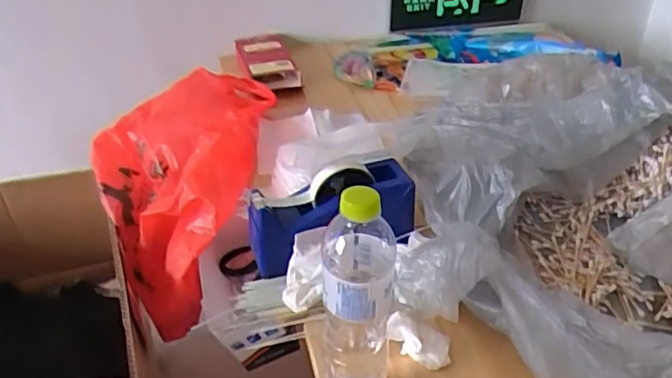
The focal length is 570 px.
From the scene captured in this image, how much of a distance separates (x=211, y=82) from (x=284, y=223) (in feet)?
1.440

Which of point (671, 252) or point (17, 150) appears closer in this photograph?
point (671, 252)

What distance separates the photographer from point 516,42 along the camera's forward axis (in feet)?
3.968

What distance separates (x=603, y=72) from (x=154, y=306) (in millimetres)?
733

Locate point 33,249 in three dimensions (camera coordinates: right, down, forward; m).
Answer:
(-0.530, 0.105, 1.008)

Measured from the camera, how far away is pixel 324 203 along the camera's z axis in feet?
2.193

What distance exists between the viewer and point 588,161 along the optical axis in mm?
748

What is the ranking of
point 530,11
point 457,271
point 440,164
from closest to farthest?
point 457,271, point 440,164, point 530,11

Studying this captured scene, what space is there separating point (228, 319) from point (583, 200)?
0.484 m

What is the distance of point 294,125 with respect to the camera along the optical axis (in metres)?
0.968

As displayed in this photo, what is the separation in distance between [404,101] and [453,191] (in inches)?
16.98

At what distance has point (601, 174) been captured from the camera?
0.769 meters

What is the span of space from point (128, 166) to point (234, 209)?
0.213 meters

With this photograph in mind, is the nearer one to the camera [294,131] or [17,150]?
[294,131]

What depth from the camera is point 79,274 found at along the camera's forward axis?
1.052 m

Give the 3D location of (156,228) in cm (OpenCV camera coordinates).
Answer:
(-25.3, 5.5, 81.1)

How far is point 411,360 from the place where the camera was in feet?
1.996

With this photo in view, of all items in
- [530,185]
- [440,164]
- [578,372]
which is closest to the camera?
[578,372]

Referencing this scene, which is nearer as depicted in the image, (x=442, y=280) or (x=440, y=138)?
(x=442, y=280)

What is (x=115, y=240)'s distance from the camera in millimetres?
831

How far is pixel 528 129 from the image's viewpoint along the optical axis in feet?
2.552

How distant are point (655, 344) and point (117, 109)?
102.6cm

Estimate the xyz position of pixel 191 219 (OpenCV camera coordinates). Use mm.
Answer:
(-197, 41, 787)
